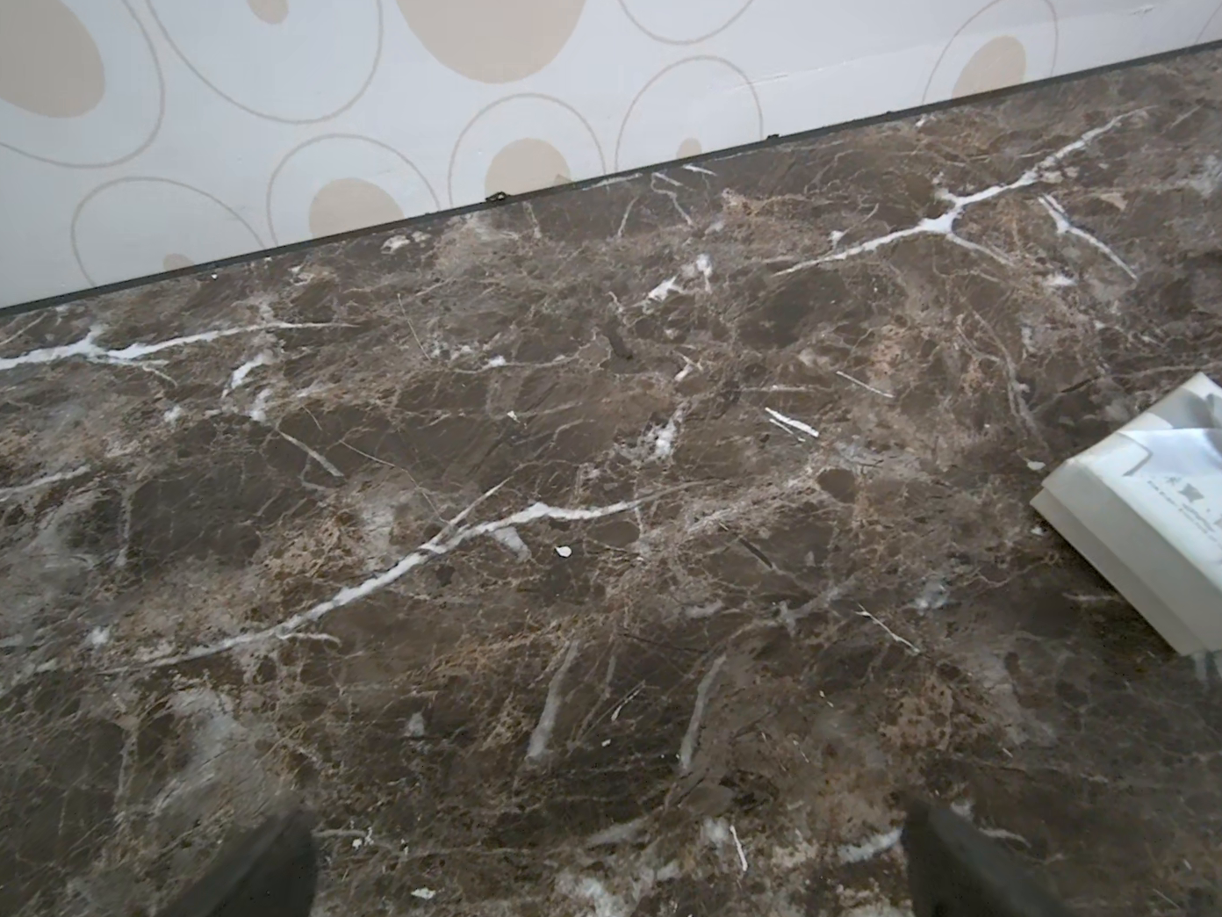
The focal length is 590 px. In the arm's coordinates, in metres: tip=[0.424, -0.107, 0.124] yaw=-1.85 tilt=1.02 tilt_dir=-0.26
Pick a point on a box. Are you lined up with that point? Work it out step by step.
Box: pixel (1215, 523)
Spot straight below the gripper: (621, 866)
Error right in the picture ≈ 0.203 m
Error up in the picture ≈ 0.091 m
Picture right, in the arm's axes = (cos(yaw), sin(yaw)) = (cos(-1.85), sin(-1.85)) = (-0.276, -0.961)
Picture up, in the arm's axes = (-sin(yaw), cos(yaw)) = (0.961, -0.276)
Move = error right · picture right + error up · picture up = 0.203 · (-0.276, -0.961) + 0.091 · (0.961, -0.276) = (0.031, -0.220) m
Target = tip + move = (0.424, -0.107) + (0.031, -0.220) = (0.455, -0.327) m
Length of the move = √(0.031² + (-0.220)²) = 0.222 m
Lined up (within 0.02 m)? 0.222 ≥ 0.02, so no
